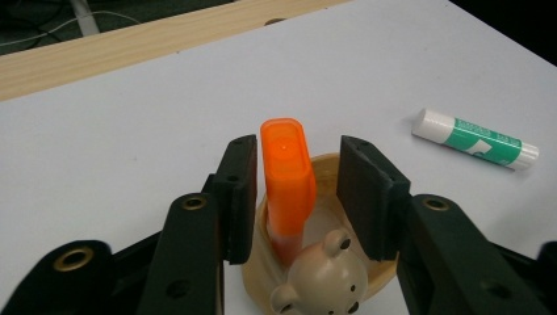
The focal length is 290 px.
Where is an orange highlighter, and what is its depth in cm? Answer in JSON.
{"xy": [289, 171], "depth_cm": 7.2}
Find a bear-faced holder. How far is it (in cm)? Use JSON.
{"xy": [333, 278], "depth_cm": 9.2}
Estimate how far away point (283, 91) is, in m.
0.281
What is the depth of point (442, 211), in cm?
7.0
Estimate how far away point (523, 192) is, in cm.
24.2
